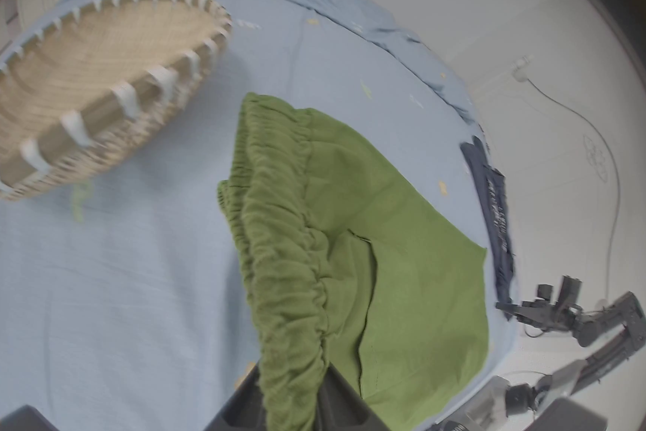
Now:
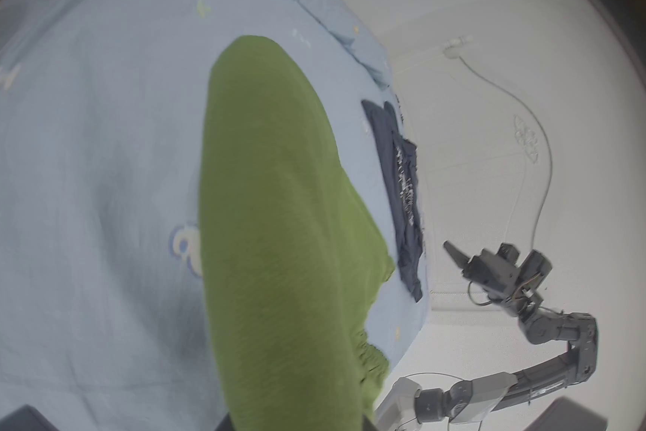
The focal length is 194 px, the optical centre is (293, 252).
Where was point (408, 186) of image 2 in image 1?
[500, 215]
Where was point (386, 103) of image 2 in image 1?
[474, 137]
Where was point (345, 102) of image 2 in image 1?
[451, 152]
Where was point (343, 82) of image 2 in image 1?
[446, 133]
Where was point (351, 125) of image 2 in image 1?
[458, 171]
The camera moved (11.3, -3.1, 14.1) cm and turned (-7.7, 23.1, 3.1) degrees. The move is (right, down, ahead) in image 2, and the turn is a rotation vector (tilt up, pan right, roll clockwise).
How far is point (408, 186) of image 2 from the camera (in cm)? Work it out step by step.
Same point in image 1: (500, 215)
Lens distortion: too large to triangulate
Depth by eye ≈ 56.2 cm
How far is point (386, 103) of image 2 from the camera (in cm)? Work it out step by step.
Same point in image 1: (474, 137)
Lens distortion: too large to triangulate
Depth by eye ≈ 57.6 cm
